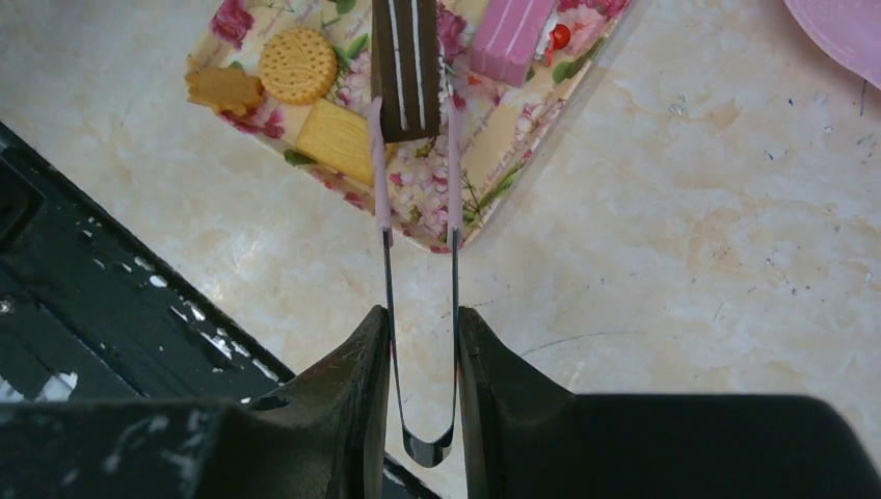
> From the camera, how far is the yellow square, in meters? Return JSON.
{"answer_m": 0.268}
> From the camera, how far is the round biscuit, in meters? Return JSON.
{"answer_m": 0.271}
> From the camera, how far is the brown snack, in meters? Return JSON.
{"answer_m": 0.178}
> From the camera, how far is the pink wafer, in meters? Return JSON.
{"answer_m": 0.243}
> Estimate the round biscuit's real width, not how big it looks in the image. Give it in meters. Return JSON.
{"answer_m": 0.050}
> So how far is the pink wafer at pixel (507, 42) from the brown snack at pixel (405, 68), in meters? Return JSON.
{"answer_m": 0.092}
